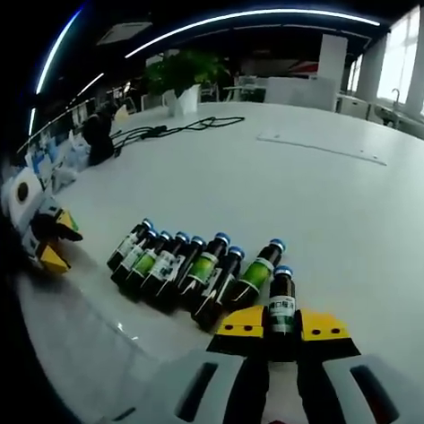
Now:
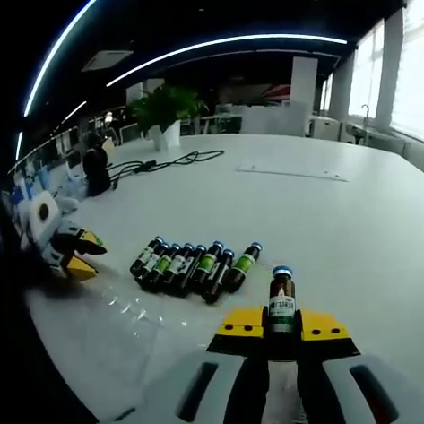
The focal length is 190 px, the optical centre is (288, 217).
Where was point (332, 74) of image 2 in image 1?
[361, 55]
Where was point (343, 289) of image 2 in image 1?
[390, 316]
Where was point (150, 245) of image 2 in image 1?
[134, 230]
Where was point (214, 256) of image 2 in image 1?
[214, 257]
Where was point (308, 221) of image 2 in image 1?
[346, 211]
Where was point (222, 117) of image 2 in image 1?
[246, 89]
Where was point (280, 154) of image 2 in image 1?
[308, 126]
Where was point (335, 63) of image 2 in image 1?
[366, 44]
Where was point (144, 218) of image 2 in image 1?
[139, 191]
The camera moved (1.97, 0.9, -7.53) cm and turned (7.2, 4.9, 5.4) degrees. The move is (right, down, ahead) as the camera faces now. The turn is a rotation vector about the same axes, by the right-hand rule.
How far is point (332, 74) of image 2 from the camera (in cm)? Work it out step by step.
Match in image 1: (361, 55)
Lens distortion: too large to triangulate
Estimated depth ≈ 466.3 cm
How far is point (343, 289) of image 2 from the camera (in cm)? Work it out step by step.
Match in image 1: (390, 316)
Lens distortion: too large to triangulate
Estimated depth ≈ 19.8 cm
